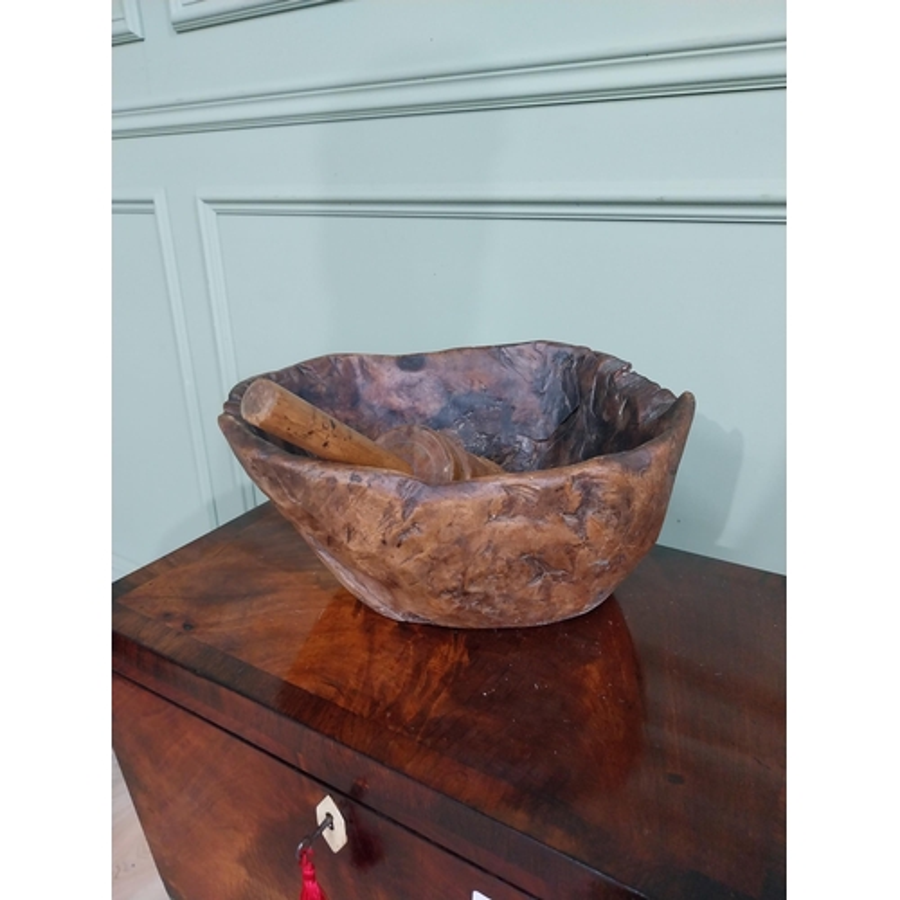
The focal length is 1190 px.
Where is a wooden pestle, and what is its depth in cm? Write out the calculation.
Pixel: (353, 443)
Opposite edges: (242, 405), (501, 472)
Size in the image = sqrt((501 - 242)**2 + (472 - 405)**2) = 268 px
Real size ~ 22.6 cm
Distance from the camera = focal length * real size / size in the image = 1190 * 22.6 / 268 = 100.4 cm
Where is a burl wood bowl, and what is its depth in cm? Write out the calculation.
Pixel: (479, 522)
Opposite edges: (252, 479), (674, 479)
Size in the image = 674 - 252 = 422 px
Real size ~ 34.1 cm
Distance from the camera = focal length * real size / size in the image = 1190 * 34.1 / 422 = 96.2 cm
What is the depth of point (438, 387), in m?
1.188
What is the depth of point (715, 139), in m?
1.181
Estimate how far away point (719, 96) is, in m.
1.167
